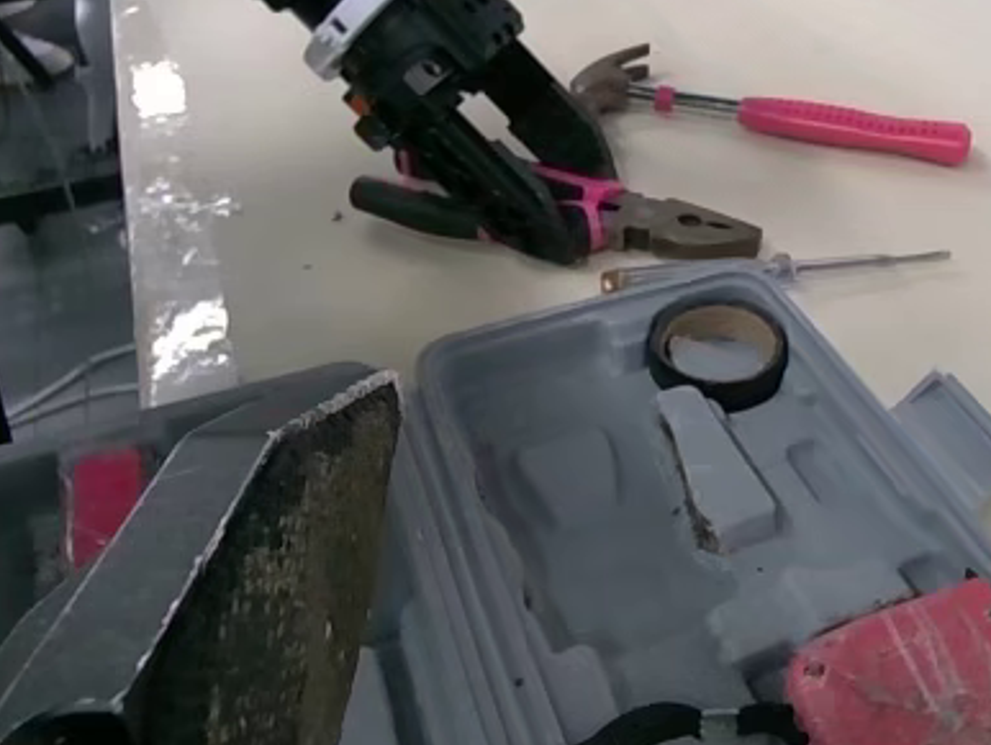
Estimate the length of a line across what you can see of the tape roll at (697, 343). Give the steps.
True size ≈ 4.4 cm
Edge pixels: (650, 328), (784, 372)
Apparent size = √((784 − 650)² + (372 − 328)²) = 141 px
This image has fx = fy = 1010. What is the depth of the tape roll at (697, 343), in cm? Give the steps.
Depth = focal length × true size ÷ apparent size = 1010 × 4.4 ÷ 141 = 31.5 cm
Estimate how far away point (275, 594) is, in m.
0.07
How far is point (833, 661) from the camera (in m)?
0.23
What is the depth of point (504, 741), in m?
0.21
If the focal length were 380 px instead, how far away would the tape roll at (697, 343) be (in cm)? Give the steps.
Depth = focal length × true size ÷ apparent size = 380 × 4.4 ÷ 141 = 11.9 cm
